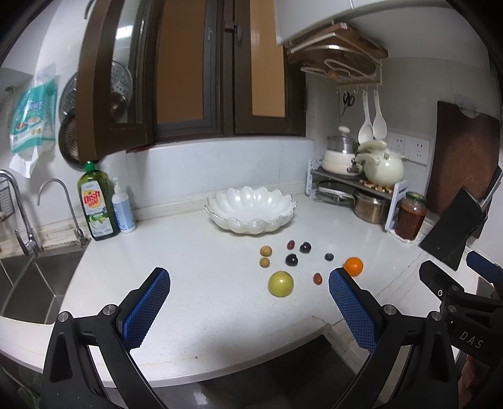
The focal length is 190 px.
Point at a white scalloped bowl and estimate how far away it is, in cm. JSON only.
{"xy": [251, 209], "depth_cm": 68.1}
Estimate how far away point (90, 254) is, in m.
0.421
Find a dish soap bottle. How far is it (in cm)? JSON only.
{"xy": [96, 201], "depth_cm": 45.3}
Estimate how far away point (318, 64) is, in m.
0.499
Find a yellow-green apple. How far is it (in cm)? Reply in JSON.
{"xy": [280, 284], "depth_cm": 32.7}
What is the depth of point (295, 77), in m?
0.709
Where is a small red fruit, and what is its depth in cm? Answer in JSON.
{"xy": [317, 277], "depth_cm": 36.4}
